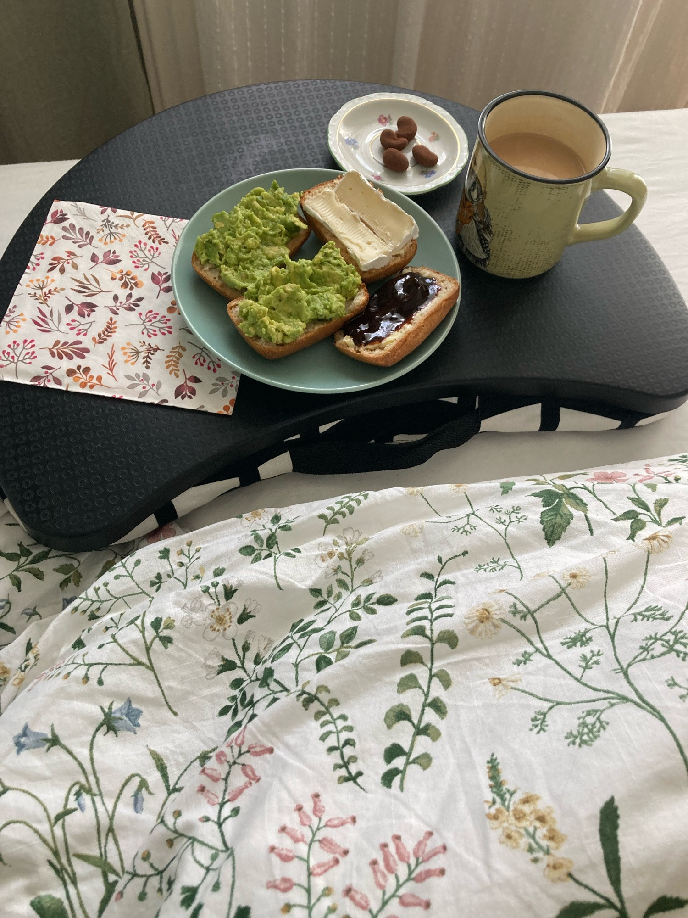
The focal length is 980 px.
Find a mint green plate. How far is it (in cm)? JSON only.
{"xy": [323, 353], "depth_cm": 67.6}
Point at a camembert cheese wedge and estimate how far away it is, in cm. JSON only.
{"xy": [362, 220], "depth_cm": 70.8}
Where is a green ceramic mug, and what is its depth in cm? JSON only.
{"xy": [536, 196], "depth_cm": 64.8}
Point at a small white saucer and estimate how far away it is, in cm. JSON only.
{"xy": [382, 114], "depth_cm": 79.6}
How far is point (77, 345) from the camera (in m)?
0.675
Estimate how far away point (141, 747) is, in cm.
51.8
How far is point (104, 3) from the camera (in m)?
1.029
